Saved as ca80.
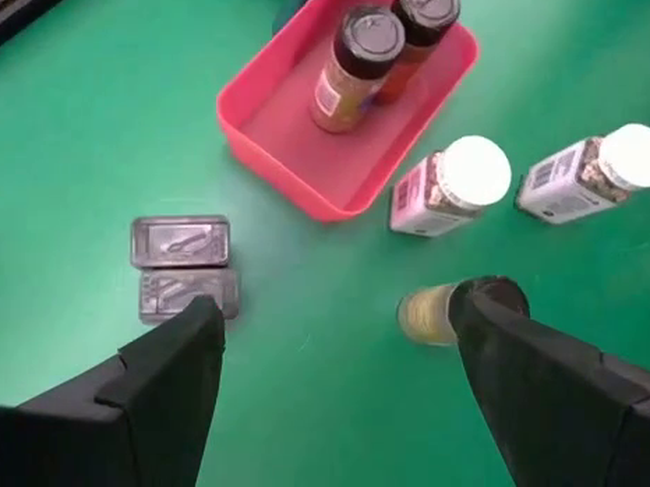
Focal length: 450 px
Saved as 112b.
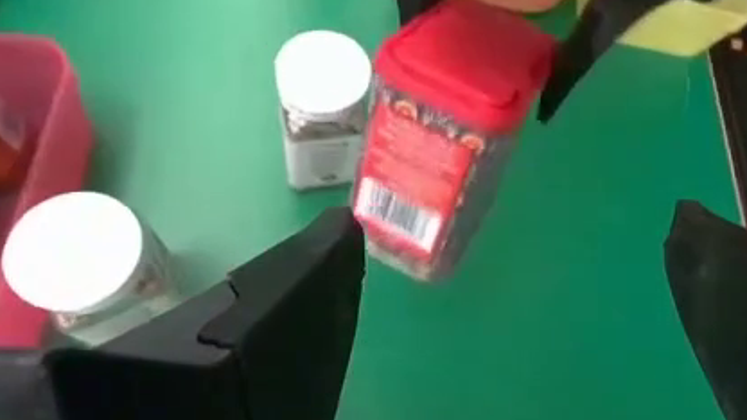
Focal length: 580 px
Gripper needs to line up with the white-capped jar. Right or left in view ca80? right
